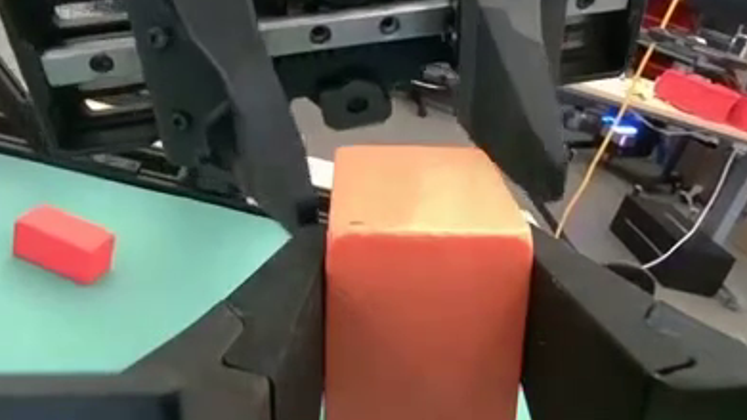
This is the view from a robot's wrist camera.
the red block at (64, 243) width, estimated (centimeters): 4
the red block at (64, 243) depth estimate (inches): 16
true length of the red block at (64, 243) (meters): 0.07
